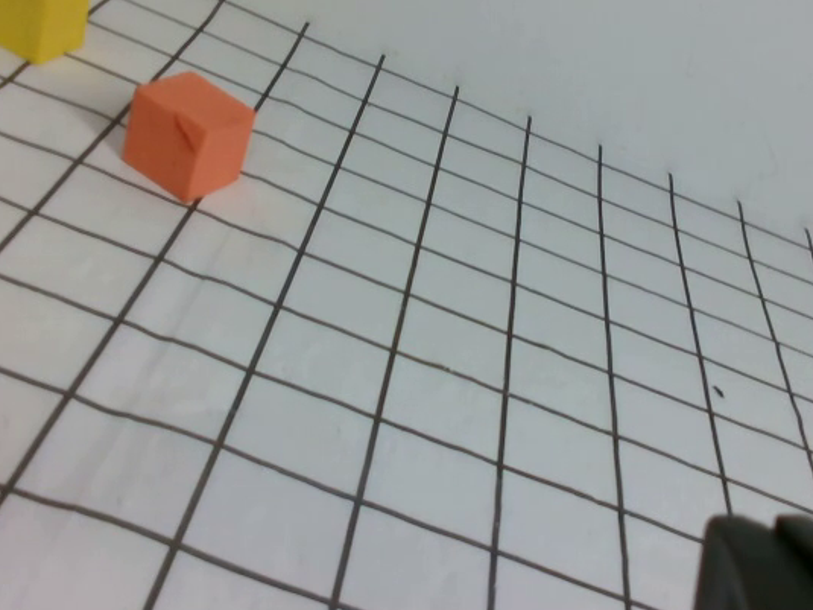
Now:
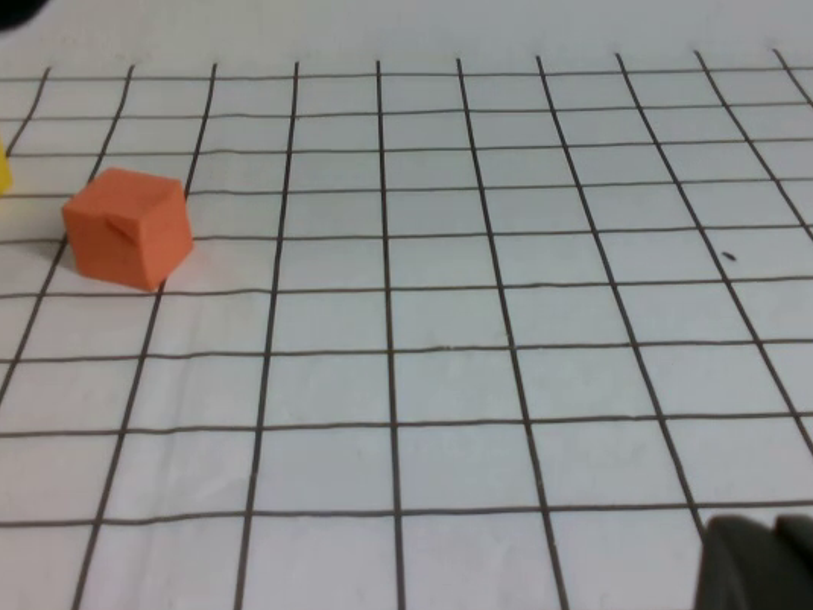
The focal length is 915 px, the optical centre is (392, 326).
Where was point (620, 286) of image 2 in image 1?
[616, 378]
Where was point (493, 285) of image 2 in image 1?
[503, 330]
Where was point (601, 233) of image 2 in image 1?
[612, 324]
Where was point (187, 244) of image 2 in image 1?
[234, 173]
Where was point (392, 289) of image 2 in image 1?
[411, 295]
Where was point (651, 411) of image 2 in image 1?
[614, 501]
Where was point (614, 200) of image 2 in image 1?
[632, 299]
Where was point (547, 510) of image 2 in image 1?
[496, 553]
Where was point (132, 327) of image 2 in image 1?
[157, 228]
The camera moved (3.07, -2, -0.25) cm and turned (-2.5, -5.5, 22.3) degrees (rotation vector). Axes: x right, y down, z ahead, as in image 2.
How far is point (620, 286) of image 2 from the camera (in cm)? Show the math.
Match in image 1: (616, 378)
Lens distortion: small
Corrected for the turn = (616, 378) rotated by (2.5, 5.5, -22.3) degrees = (705, 231)
Disparity in x = 705 − 620 = 85 px
Pixels from centre = 705 − 392 = 313 px
Depth = (focal length × move right − pixels from centre × move ahead) / disparity = (915 × 3.07 − 313 × (-0.25)) / 85 = (2809.05 − (-78.25)) / 85 = 2887.3 / 85 = 34.0 cm
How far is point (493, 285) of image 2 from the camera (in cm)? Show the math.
Match in image 1: (503, 330)
Lens distortion: small
Corrected for the turn = (503, 330) rotated by (2.5, 5.5, -22.3) degrees = (577, 230)
Disparity in x = 577 − 493 = 84 px
Pixels from centre = 577 − 392 = 185 px
Depth = (focal length × move right − pixels from centre × move ahead) / disparity = (915 × 3.07 − 185 × (-0.25)) / 84 = (2809.05 − (-46.25)) / 84 = 2855.3 / 84 = 34.0 cm
